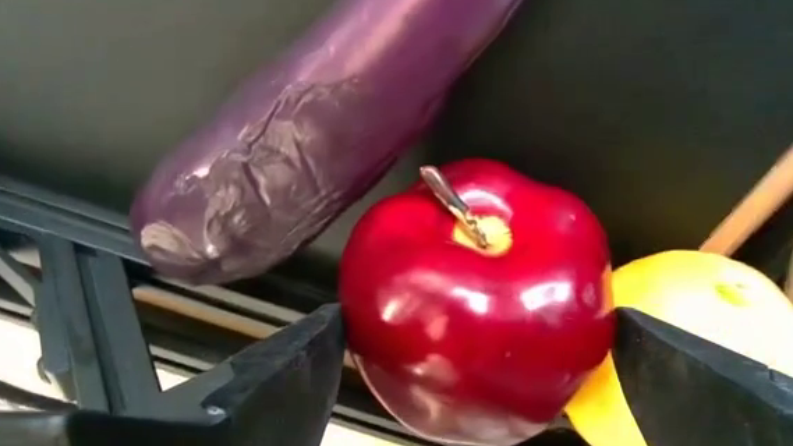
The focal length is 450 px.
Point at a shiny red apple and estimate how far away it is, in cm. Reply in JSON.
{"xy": [477, 269], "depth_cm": 9.1}
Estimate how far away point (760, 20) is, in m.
0.101
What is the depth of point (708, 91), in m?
0.111
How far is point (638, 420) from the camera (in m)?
0.089
